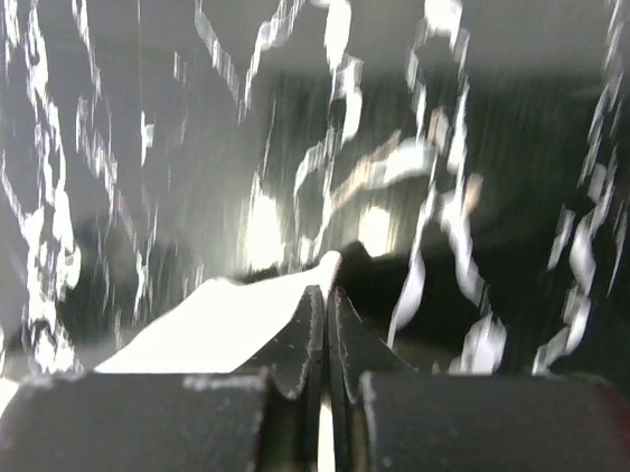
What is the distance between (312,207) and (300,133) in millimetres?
26

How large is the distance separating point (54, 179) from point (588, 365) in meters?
0.25

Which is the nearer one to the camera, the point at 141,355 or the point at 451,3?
the point at 451,3

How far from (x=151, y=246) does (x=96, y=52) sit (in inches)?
3.57

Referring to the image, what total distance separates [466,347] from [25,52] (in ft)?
0.83

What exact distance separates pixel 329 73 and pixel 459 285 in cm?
7.9

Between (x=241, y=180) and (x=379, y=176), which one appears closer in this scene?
(x=379, y=176)

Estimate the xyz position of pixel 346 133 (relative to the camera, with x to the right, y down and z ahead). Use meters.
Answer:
(0.010, -0.033, 0.142)

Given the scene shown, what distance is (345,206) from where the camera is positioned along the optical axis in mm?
148

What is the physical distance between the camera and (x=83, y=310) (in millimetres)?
245

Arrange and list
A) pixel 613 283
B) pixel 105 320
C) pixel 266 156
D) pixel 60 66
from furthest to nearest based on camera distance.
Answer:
pixel 105 320 → pixel 60 66 → pixel 266 156 → pixel 613 283

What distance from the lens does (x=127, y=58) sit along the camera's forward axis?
0.622 feet

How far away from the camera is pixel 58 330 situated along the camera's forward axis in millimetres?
264

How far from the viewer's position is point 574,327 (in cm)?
11.7

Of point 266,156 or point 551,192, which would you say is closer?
point 551,192

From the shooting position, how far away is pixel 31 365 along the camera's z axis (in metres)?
0.29

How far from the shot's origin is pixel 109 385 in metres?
0.04

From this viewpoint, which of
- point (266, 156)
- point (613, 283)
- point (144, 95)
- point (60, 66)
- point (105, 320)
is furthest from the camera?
point (105, 320)

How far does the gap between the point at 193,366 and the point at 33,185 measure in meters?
0.14

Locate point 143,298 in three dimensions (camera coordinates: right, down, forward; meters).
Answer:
(-0.083, 0.030, 0.215)

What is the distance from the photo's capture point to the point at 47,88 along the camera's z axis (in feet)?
0.73

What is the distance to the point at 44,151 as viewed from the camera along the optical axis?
0.774 ft

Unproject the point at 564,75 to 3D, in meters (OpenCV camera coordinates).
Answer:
(0.063, -0.041, 0.108)
